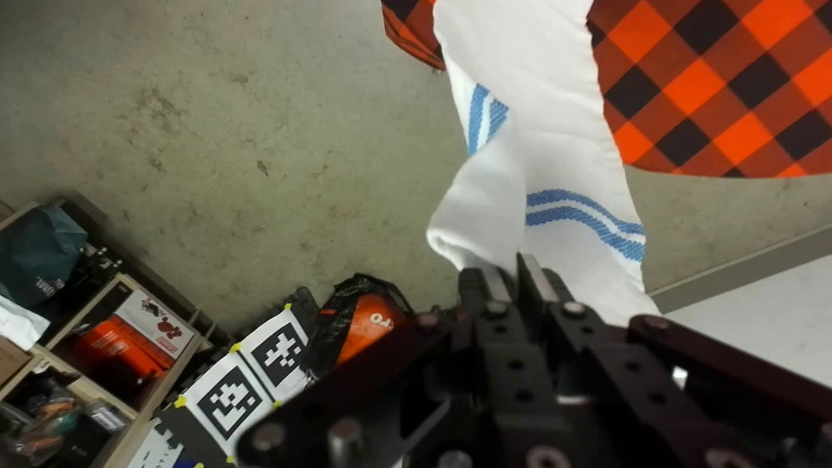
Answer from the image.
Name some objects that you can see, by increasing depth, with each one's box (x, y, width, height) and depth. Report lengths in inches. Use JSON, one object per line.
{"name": "orange black checkered tablecloth", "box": [383, 0, 449, 177], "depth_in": 17.9}
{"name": "wooden storage shelf", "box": [0, 246, 228, 222], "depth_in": 54.6}
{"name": "dark green bag", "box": [0, 205, 87, 104], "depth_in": 56.0}
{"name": "black plastic bag", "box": [301, 274, 113, 104], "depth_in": 59.5}
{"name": "orange package", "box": [75, 317, 89, 61], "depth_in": 60.5}
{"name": "orange package", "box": [107, 315, 68, 55], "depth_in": 62.7}
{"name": "white paper sheet", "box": [237, 309, 74, 94], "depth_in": 64.8}

